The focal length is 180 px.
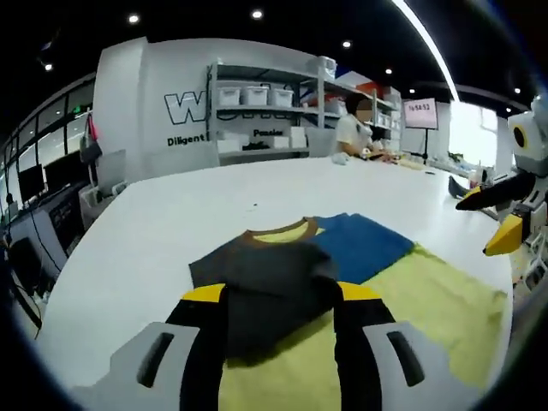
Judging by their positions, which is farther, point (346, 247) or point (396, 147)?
point (396, 147)

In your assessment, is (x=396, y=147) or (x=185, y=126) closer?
(x=185, y=126)

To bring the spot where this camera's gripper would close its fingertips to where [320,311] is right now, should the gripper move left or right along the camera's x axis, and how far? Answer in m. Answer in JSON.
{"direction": "right", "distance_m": 0.042}

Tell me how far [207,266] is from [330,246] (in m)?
0.182

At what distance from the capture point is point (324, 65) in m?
2.153

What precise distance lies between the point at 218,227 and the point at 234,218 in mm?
42

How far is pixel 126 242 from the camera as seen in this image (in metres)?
0.261

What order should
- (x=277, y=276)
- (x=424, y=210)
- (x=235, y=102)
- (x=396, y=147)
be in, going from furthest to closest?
(x=396, y=147) > (x=235, y=102) > (x=424, y=210) > (x=277, y=276)

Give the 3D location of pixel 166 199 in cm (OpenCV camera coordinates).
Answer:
(-34.3, -1.8, 48.4)

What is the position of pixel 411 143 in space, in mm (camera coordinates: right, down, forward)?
(3418, -1579, 3535)

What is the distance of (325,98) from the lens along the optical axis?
118.34 inches

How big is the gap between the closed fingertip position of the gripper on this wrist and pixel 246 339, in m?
0.074

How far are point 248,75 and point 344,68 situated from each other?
2.473 metres

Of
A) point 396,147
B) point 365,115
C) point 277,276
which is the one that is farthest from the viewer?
point 396,147

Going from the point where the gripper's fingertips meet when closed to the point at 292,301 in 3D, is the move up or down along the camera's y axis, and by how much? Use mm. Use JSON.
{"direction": "down", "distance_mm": 49}

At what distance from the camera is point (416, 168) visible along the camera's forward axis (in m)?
1.046

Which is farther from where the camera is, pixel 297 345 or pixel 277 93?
pixel 277 93

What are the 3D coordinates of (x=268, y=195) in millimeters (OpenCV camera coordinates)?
(-26, -26, 498)

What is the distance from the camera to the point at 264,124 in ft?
8.725

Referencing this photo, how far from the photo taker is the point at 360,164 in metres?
1.021

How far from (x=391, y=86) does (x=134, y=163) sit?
6.019m

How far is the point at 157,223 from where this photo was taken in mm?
338

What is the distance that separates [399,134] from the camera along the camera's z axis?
148.43 inches

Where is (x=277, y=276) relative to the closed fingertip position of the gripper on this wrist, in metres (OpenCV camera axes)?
(0.002, 0.036, 0.086)

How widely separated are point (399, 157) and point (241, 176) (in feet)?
4.741

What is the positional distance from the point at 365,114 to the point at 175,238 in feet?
5.520

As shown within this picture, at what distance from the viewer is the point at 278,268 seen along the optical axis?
0.223 meters
